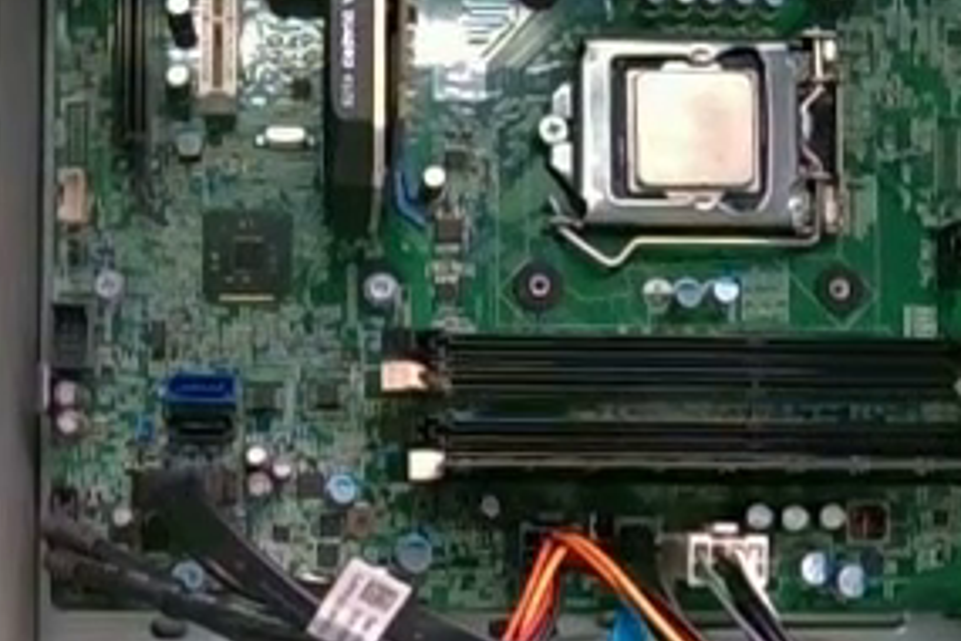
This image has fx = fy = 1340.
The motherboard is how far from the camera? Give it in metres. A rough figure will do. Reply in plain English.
Approximately 0.33 m.
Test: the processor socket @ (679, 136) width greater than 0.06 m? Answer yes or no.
No
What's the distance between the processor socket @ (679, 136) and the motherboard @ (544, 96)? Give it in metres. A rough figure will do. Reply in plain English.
Straight line: 0.03 m.
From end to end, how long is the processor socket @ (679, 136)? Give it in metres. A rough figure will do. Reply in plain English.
Looks like 0.07 m.
